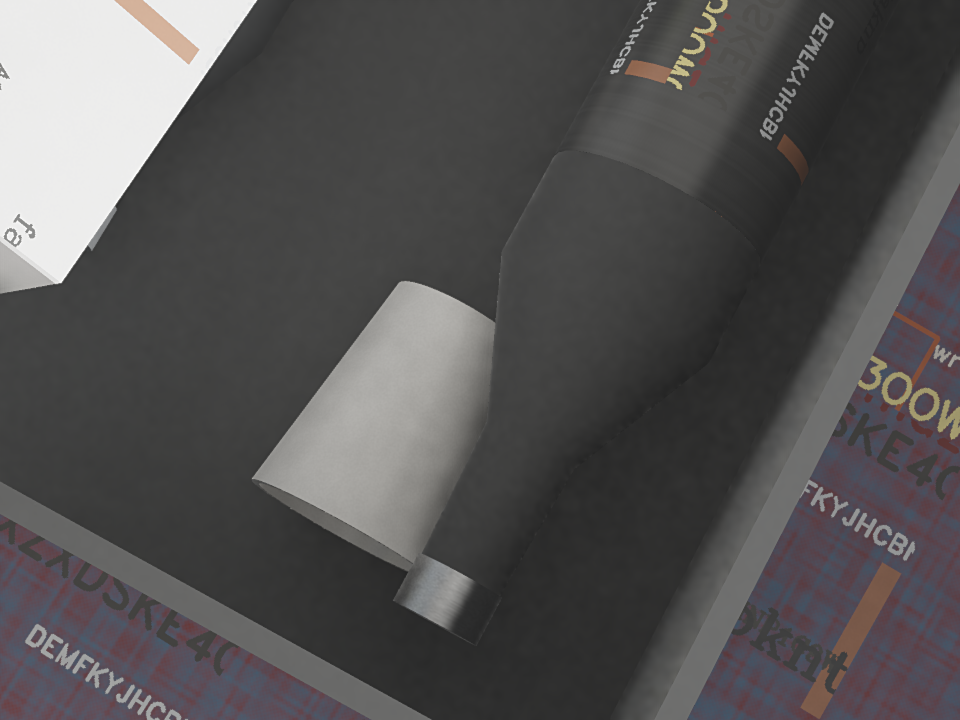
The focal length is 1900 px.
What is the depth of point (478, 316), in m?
0.623
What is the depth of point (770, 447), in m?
0.547
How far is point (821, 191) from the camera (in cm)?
69.2
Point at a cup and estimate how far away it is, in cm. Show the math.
Position in the image: (390, 426)
Edge pixels: (328, 378), (467, 458)
Size in pixels = sqrt((467 - 328)**2 + (458 - 378)**2) = 160 px
True size ~ 5.3 cm
Depth = focal length * true size / size in pixels = 1900 * 5.3 / 160 = 62.9 cm
